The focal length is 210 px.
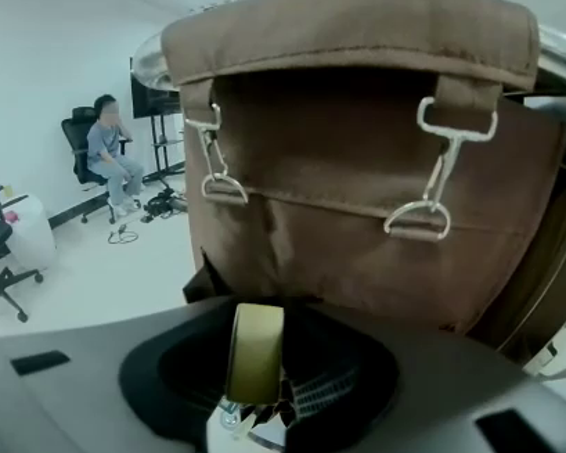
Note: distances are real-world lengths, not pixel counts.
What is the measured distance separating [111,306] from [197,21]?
1.602 meters

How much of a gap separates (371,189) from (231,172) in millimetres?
80

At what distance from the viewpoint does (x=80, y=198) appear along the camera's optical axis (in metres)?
1.811

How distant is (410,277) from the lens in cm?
12.5

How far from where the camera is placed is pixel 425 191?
0.084 metres

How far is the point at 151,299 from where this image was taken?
1.202 metres

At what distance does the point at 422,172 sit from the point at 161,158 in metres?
3.583

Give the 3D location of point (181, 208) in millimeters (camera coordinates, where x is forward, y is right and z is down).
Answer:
(2188, -1142, -183)

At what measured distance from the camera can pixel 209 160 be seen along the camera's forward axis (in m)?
0.106

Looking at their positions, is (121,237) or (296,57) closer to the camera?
(296,57)

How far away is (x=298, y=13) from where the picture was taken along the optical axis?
50mm

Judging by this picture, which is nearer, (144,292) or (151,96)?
(144,292)

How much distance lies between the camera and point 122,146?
191.6 centimetres

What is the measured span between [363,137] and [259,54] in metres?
0.061

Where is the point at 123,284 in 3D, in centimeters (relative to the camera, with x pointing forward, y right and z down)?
(124.6, -111.5, 45.6)

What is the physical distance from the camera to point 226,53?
0.063 m

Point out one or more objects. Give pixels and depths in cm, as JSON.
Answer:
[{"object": "small tan tape roll", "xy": [256, 348], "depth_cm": 8.7}]

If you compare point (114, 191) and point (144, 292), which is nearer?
point (144, 292)
